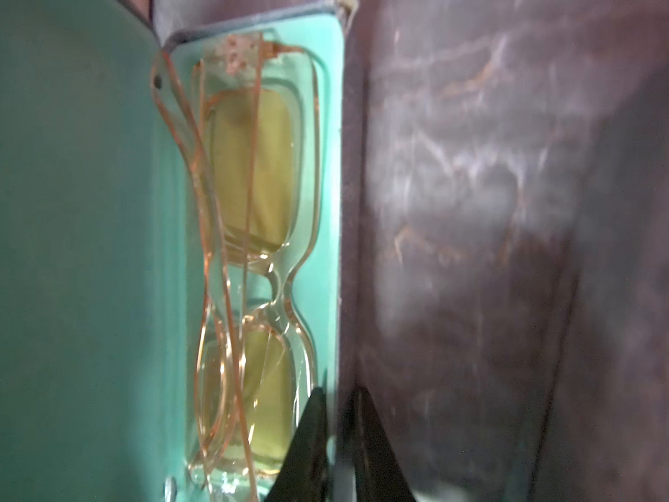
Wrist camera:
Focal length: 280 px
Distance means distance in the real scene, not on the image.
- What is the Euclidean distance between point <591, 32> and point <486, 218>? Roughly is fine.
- 5 cm
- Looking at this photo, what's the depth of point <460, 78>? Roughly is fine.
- 8 cm
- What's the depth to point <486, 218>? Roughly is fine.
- 8 cm
